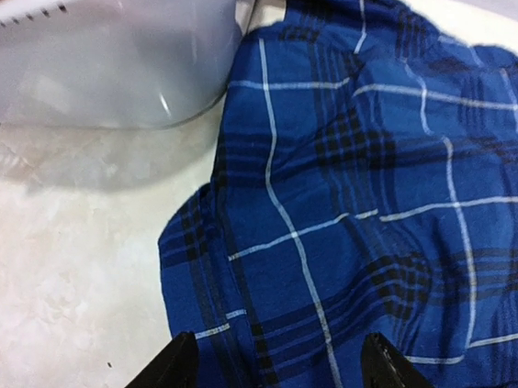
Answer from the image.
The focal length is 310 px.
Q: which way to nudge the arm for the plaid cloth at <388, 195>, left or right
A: The plaid cloth at <388, 195> lies to the gripper's right.
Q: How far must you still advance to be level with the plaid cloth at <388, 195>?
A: Ignoring sideways offset, the plaid cloth at <388, 195> is ahead of the fingertips along the approach axis by 11.6 cm.
